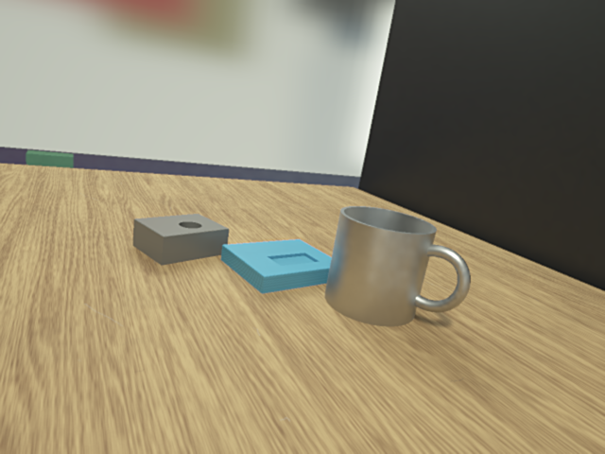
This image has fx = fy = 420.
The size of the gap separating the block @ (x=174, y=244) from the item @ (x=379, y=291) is 11.7 cm.
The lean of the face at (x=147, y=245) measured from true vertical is 0 deg.
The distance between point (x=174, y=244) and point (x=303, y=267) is 12.2 cm.
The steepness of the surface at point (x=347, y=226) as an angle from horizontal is 90 deg.
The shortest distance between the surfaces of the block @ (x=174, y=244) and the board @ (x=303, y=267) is 1.1 cm.
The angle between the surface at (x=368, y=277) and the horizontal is 90 deg.
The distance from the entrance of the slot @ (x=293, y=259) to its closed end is 0.3 cm.
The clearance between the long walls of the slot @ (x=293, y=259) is 2.4 cm.
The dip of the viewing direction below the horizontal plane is 15 deg.
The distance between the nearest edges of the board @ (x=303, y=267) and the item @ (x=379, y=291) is 0.6 cm.
